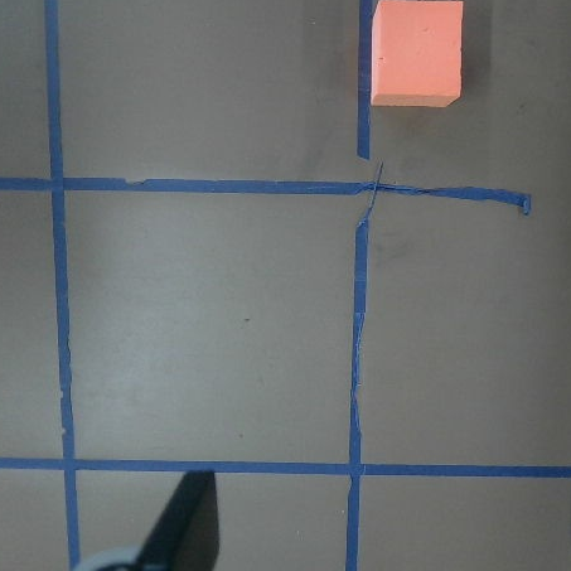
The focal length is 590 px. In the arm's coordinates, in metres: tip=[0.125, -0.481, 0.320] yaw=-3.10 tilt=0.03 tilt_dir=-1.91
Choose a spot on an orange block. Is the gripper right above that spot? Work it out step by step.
Orange block: pixel (416, 34)
Going straight down, the gripper lands at: (361, 311)
Gap right in the image ≈ 0.038 m
Gap up in the image ≈ 0.199 m
Image right, in the arm's axes = (cos(yaw), sin(yaw)) = (cos(-3.10), sin(-3.10)) = (-0.999, -0.042)
Image up, in the arm's axes = (-sin(yaw), cos(yaw)) = (0.042, -0.999)
Move = gap right · image right + gap up · image up = 0.038 · (-0.999, -0.042) + 0.199 · (0.042, -0.999) = (-0.030, -0.200) m
Target = tip + move = (0.125, -0.481) + (-0.030, -0.200) = (0.095, -0.681) m
Distance to move = √((-0.030)² + (-0.200)²) = 0.202 m
Lined up (within 0.02 m)? 0.202 ≥ 0.02, so no
